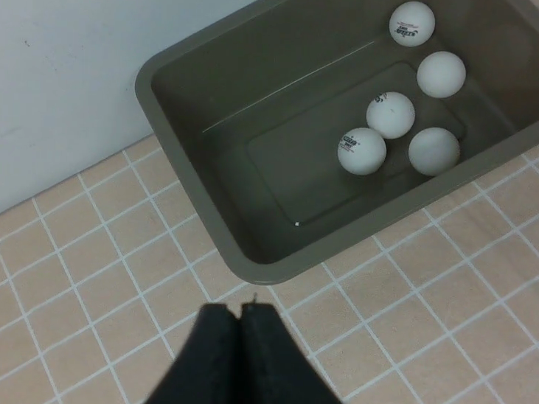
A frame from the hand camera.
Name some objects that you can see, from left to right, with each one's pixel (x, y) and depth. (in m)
1. white ping pong ball: [362, 151]; 0.548 m
2. white ping pong ball: [391, 114]; 0.554 m
3. white ping pong ball: [412, 23]; 0.596 m
4. white ping pong ball: [433, 151]; 0.538 m
5. white ping pong ball: [441, 74]; 0.568 m

